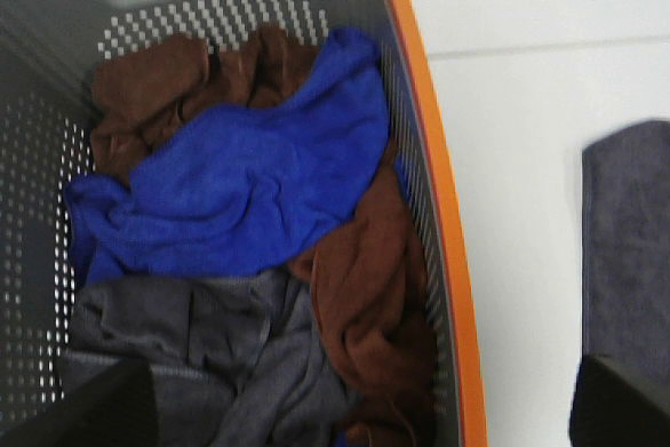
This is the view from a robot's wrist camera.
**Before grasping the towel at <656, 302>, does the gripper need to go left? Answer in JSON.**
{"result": false}

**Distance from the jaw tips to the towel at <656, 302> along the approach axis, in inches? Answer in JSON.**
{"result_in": 11.7}

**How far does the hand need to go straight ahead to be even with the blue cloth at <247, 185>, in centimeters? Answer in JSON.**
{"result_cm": 30.9}

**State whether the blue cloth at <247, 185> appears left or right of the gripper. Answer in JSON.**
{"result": "left"}

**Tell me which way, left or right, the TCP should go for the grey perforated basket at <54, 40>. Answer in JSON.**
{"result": "left"}

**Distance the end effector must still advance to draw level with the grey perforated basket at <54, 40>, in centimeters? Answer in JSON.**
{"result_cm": 31.8}

